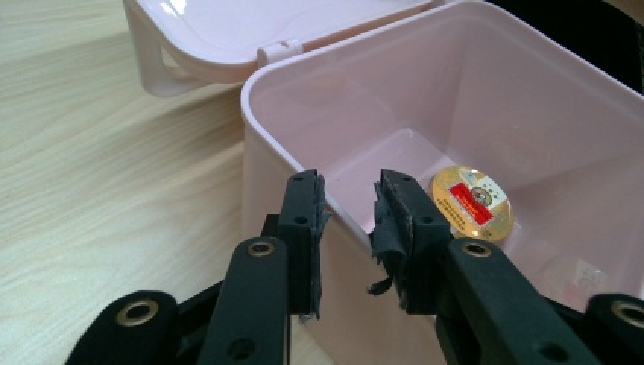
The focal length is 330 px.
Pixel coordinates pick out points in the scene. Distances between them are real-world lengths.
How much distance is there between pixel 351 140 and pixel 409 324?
0.596ft

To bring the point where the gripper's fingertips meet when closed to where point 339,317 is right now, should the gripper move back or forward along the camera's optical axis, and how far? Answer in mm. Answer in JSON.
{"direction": "forward", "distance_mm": 47}

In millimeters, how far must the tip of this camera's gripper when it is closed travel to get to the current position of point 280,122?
87

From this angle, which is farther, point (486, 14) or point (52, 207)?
point (486, 14)

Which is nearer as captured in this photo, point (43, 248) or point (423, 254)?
point (423, 254)

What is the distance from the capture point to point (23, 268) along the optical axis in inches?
7.39

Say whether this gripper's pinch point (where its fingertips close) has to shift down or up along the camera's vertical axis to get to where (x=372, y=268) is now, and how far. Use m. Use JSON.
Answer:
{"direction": "down", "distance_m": 0.019}

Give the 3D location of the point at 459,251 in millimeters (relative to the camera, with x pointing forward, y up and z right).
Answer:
(71, -15, 30)

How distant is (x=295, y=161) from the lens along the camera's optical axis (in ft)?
0.379

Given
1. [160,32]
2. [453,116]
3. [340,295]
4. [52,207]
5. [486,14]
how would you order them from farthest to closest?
[453,116] → [486,14] → [52,207] → [160,32] → [340,295]

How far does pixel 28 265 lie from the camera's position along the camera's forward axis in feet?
0.619

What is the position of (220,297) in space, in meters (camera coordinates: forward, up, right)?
(0.058, -0.020, -0.018)

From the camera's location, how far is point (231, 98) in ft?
0.988

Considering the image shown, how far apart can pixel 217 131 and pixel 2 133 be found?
5.75 inches

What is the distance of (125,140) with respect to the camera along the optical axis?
9.85 inches

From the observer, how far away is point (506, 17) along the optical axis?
0.777 ft

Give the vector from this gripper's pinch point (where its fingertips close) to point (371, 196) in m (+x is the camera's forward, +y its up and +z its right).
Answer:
(0.155, -0.004, 0.031)

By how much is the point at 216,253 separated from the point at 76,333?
82mm

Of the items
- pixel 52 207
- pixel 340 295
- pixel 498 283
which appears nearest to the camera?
pixel 498 283

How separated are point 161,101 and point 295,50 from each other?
16.4 centimetres

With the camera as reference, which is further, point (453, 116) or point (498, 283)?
point (453, 116)

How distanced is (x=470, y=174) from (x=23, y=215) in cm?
31.9

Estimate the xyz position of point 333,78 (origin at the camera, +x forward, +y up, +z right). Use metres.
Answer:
(0.190, 0.060, 0.007)

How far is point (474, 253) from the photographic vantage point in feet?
0.235

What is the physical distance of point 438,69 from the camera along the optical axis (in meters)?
0.268

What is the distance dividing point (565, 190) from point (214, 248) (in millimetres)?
263

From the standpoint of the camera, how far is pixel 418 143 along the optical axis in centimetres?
32.0
